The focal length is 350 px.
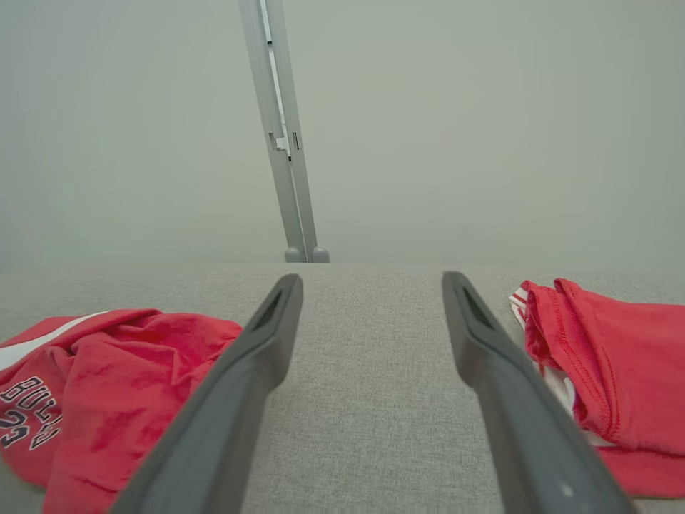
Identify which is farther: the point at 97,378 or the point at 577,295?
the point at 577,295

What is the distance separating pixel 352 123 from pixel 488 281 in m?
0.451

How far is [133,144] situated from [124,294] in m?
0.510

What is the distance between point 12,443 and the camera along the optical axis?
233mm

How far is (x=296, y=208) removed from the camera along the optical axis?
0.818 metres

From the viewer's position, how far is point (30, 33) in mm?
743

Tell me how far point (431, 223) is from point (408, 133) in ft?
0.652

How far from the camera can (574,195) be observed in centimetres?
68.9

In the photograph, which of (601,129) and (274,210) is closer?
(601,129)

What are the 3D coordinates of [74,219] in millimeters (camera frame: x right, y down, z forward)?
(-703, -98, 940)

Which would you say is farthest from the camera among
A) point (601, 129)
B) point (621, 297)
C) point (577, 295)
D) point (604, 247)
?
point (604, 247)

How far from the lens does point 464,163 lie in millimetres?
702

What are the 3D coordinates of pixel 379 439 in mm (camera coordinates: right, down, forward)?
(25, 124, 238)

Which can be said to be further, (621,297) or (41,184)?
(41,184)

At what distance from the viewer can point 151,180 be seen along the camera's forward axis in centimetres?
85.0

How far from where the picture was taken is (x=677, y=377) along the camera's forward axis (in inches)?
8.58

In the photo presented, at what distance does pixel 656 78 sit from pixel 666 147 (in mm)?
131

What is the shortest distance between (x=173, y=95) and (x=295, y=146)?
0.279 m

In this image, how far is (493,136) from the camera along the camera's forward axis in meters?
0.670

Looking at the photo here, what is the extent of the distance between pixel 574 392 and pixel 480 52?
24.01 inches

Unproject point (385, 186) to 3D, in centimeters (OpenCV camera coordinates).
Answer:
(9.4, -15.1, 75.4)

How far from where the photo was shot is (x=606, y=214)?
694 mm

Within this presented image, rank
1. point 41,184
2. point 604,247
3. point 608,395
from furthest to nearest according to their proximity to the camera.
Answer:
point 41,184 → point 604,247 → point 608,395
